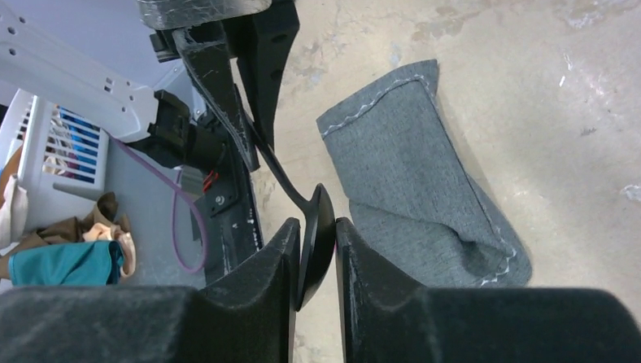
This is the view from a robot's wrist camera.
the spot at pixel (473,134)/the spot at pixel (467,228) closer to camera:
the spot at pixel (467,228)
the spot at pixel (89,72) camera range:
37.6 cm
proximity winner the spot at pixel (469,233) vs the spot at pixel (410,83):
the spot at pixel (469,233)
the spot at pixel (610,102) distance to camera:
28.5 cm
the spot at pixel (427,242) camera distance:
32.0 cm
